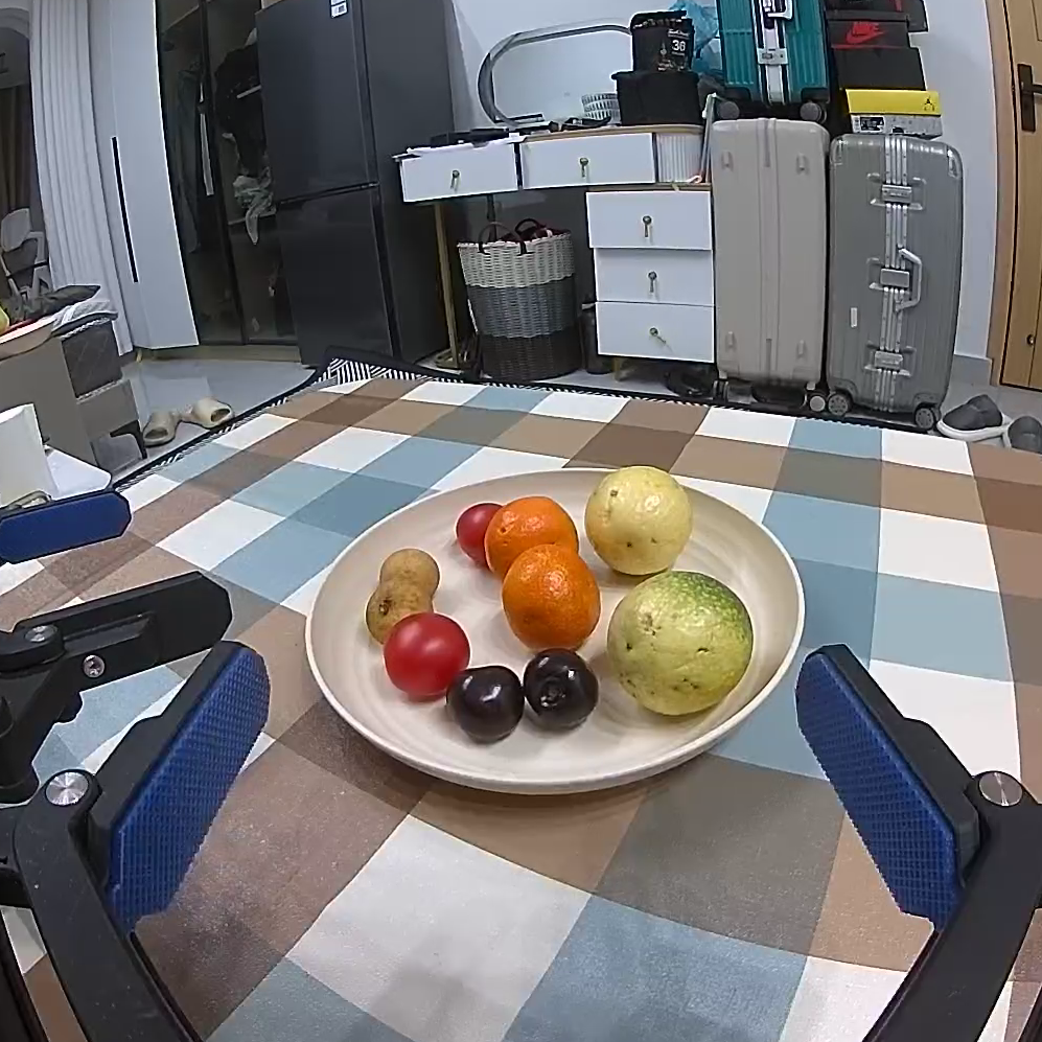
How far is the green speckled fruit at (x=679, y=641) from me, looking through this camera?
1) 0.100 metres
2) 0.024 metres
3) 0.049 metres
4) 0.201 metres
4) 0.201 metres

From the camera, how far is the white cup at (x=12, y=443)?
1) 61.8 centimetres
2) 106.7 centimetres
1) 61.8 centimetres

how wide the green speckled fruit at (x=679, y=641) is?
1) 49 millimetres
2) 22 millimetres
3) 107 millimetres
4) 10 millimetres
1) 49 millimetres

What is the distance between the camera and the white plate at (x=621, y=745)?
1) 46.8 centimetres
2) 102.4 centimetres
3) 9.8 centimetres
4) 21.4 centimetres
4) 21.4 centimetres

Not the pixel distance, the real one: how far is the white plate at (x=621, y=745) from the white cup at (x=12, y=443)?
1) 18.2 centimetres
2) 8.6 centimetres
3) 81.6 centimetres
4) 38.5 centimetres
3) 81.6 centimetres

